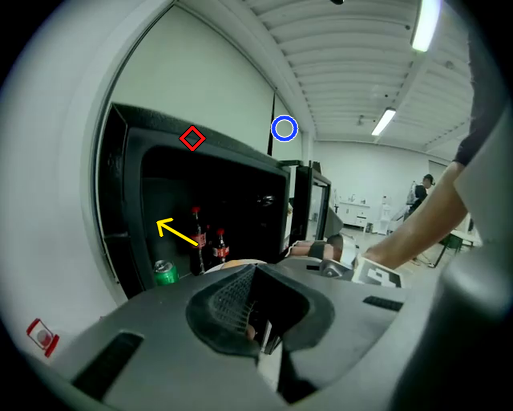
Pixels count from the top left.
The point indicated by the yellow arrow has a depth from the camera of 11.1in.
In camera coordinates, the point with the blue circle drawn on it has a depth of 78.3in.
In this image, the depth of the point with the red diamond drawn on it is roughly 4.3in.
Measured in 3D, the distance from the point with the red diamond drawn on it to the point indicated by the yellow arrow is 11.5in.
